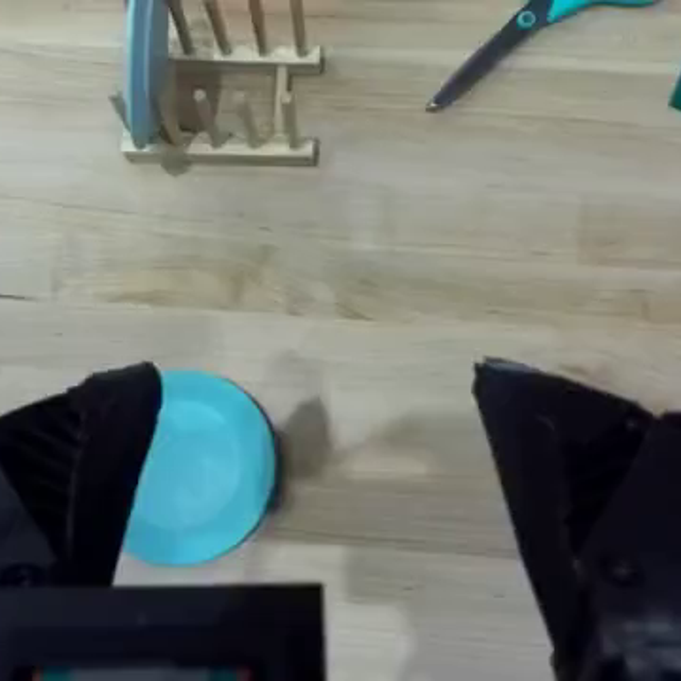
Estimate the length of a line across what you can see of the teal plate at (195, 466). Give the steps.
Physical size ≈ 11.1 cm
Opposite edges: (189, 565), (229, 378)
Size in the image = √((229 − 189)² + (565 − 378)²) = 191 px
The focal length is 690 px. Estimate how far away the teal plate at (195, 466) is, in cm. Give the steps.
Depth = focal length × physical size ÷ size in the image = 690 × 11.1 ÷ 191 = 40.1 cm
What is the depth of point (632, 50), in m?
0.47
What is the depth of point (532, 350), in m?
0.43
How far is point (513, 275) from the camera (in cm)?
43.7
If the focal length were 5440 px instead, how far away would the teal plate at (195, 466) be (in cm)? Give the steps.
Depth = focal length × physical size ÷ size in the image = 5440 × 11.1 ÷ 191 = 316.1 cm
